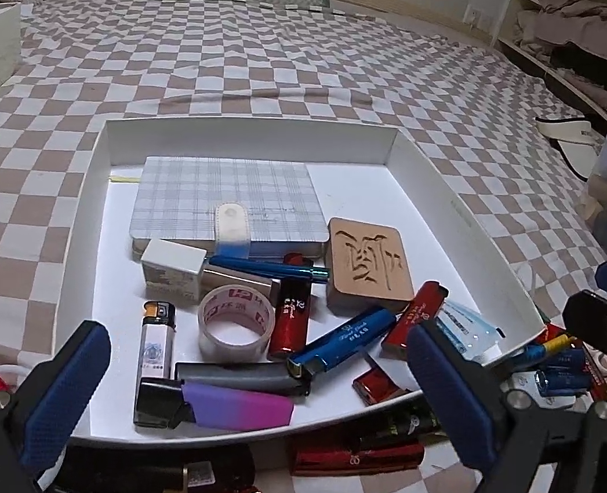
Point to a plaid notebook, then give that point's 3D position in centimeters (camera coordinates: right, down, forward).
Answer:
(231,195), at (-5.7, -4.0, 27.7)

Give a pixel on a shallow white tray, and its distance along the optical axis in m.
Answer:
(84,225), 0.210 m

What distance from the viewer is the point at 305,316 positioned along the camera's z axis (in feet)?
0.76

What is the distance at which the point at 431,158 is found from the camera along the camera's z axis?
0.46m

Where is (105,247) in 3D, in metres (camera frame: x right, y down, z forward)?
(-0.149, 0.002, 0.240)

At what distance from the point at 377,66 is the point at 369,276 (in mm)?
590

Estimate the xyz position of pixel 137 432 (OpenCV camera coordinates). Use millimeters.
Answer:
(-87, 105, 162)

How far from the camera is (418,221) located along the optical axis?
1.159 ft

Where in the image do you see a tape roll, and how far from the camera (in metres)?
[233,323], 0.224 metres

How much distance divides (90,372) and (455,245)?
312 millimetres

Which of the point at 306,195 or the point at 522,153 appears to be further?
the point at 522,153

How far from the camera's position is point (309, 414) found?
0.20 metres

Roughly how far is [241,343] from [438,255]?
0.678 feet

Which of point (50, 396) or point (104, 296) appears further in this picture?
point (104, 296)

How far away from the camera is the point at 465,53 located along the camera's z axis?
1.05m

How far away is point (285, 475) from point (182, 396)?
7.4cm

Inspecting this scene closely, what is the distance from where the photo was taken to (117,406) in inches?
6.63

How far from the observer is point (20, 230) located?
218mm

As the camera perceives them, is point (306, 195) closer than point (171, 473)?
No

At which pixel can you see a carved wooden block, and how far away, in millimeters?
(369, 260), 265 millimeters

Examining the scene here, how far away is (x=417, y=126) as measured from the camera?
525mm
